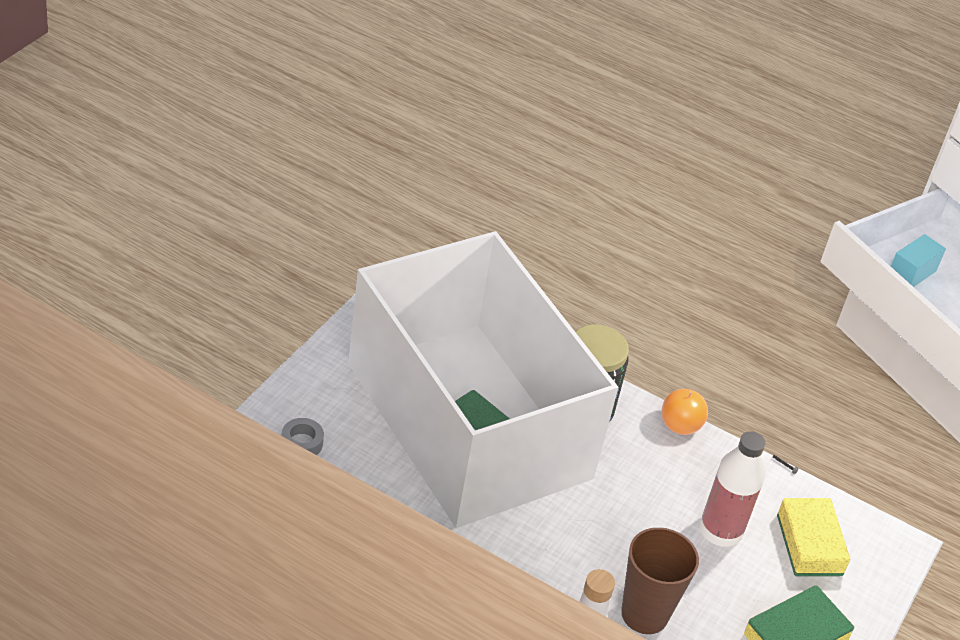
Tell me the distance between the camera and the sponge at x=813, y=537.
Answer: 2.06 metres
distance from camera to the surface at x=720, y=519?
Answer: 2.05 metres
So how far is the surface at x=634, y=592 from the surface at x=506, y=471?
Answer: 0.22 metres
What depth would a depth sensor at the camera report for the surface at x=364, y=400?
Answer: 2.18 metres
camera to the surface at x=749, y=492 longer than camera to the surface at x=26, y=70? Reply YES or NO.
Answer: NO
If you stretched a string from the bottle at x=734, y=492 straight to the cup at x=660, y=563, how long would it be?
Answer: 0.13 metres
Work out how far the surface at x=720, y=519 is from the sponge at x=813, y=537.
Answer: 0.12 metres
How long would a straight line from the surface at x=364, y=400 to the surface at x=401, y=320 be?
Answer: 0.12 metres
